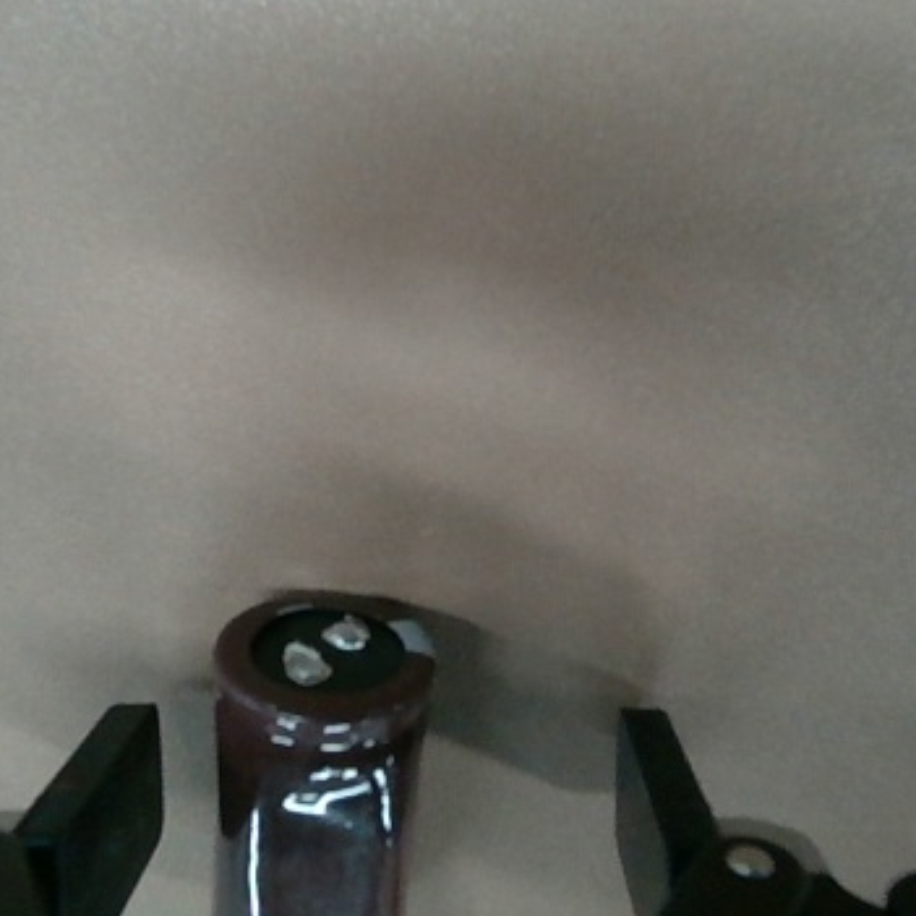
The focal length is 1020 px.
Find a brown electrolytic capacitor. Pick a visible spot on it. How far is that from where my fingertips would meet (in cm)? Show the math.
Where the fingertips would meet: at (386, 782), depth ≈ 16.4 cm
Brown electrolytic capacitor: at (322, 674), depth ≈ 13.3 cm
Forward = object depth − fingertip depth = 13.3 − 16.4 = -3.1 cm
Right of the fingertips ≈ -0.6 cm
Down from the fingertips ≈ -2.6 cm
Straight-line distance = √(forward² + right² + down²) = √((-3.1)² + (-0.6)² + (-2.6)²) = 4.1 cm
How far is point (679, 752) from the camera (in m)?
0.140
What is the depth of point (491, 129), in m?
0.128
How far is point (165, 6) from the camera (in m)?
0.127
